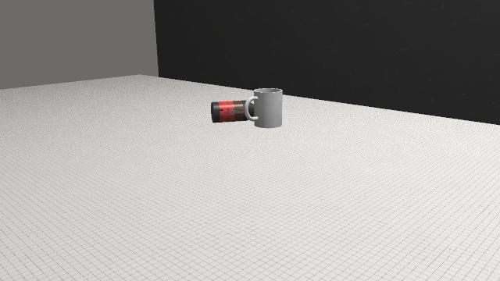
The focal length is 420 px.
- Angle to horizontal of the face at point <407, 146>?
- Approx. 0 deg
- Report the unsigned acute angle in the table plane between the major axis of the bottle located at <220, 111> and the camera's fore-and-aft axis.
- Approx. 77 deg
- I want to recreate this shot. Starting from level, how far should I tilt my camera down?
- Approx. 16 deg
